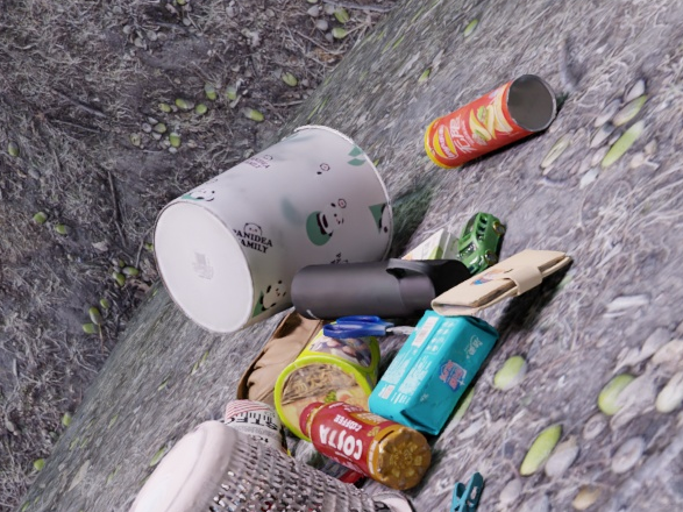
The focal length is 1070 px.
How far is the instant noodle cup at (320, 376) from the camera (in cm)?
118.7
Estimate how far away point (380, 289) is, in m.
1.164
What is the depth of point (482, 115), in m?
1.319
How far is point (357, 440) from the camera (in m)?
0.992
